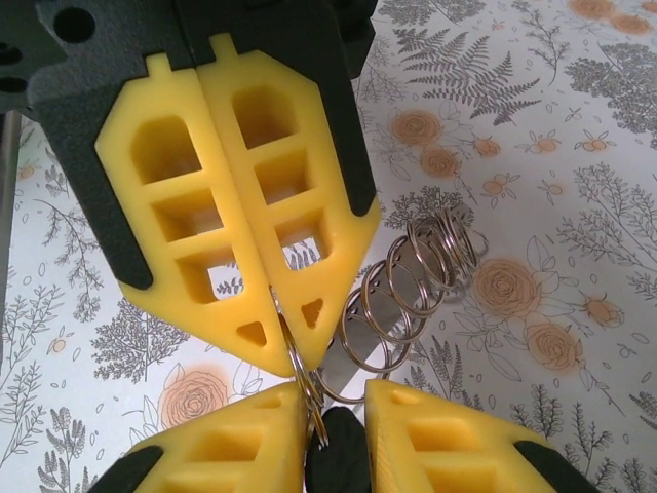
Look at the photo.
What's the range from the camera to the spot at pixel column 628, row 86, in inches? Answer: 12.8 inches
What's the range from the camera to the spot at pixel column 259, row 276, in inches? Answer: 3.0 inches
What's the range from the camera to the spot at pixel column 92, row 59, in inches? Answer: 2.6 inches
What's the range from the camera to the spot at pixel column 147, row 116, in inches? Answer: 2.7 inches
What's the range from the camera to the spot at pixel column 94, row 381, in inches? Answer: 9.3 inches
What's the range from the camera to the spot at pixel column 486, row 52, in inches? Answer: 14.3 inches
